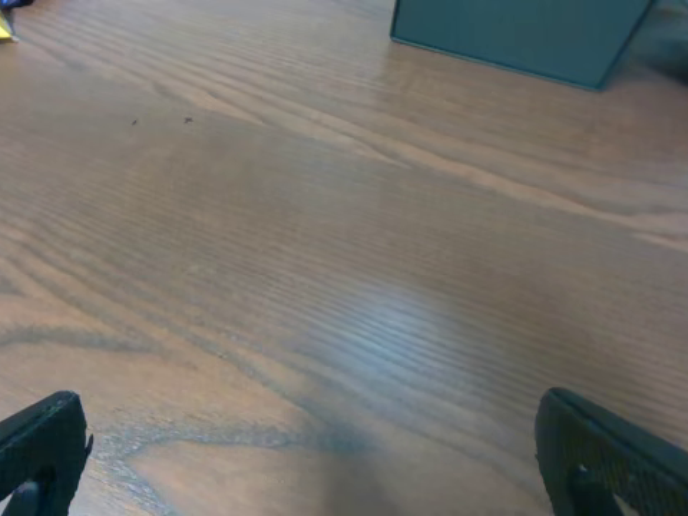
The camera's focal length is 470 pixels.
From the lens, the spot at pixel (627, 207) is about 31 centimeters away.
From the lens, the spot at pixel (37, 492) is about 8 centimeters away.
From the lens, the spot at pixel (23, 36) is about 37 centimeters away.
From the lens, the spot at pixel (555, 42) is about 37 centimeters away.
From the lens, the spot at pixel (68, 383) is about 20 centimeters away.
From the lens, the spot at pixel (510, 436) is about 21 centimeters away.
